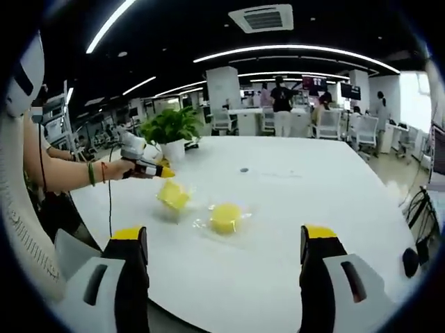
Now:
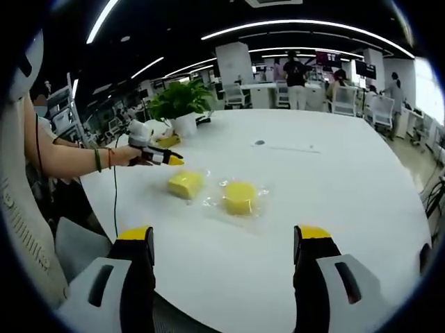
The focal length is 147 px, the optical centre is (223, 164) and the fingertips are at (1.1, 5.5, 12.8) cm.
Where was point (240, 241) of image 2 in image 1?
[228, 256]
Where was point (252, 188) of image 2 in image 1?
[237, 210]
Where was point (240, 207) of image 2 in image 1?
[228, 228]
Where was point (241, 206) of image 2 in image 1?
[228, 226]
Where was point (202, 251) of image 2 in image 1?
[193, 265]
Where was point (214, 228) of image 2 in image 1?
[203, 245]
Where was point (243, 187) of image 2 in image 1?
[229, 209]
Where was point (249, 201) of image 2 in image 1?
[234, 222]
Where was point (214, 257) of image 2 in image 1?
[204, 270]
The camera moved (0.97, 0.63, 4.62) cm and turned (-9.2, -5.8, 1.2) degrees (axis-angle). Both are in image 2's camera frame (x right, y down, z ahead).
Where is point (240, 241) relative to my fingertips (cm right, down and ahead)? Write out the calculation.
Same point in image 1: (228, 256)
Lens distortion: too large to triangulate
Depth ≈ 26.5 cm
Right of the camera ≈ 3.5 cm
Down from the camera ≈ 15.5 cm
From the fingertips = (right, down, depth) − fingertips = (3.5, 15.5, 26.5) − (1.1, 5.5, 12.8) = (2.4, 10.0, 13.7) cm
Would closing now pinch that exact spot? no
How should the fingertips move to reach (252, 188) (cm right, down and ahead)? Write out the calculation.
Same point in image 1: (237, 210)
Lens distortion: small
Corrected for the turn = (237, 210) rotated by (9.2, 5.8, -1.2) degrees = (252, 185)
Shift in y = 185 − 188 = -3 px, too small to triangulate
Depth ≈ 33.3 cm
Right of the camera ≈ 6.6 cm
Down from the camera ≈ 5.6 cm
From the fingertips = (right, down, depth) − fingertips = (6.6, 5.6, 33.3) − (1.1, 5.5, 12.8) = (5.5, 0.1, 20.5) cm
Would closing now pinch that exact spot? no
